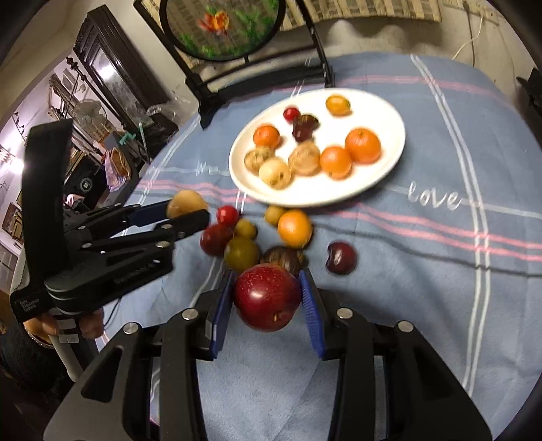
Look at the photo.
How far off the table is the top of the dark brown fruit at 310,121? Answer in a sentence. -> It reaches 2.3 cm.
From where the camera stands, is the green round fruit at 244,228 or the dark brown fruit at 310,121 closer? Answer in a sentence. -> The nearer one is the green round fruit.
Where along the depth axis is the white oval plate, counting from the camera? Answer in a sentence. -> That's 25.9 cm.
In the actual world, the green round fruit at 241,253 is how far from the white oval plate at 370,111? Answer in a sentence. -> It comes to 27.7 cm.
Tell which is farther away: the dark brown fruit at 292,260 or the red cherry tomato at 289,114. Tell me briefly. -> The red cherry tomato.
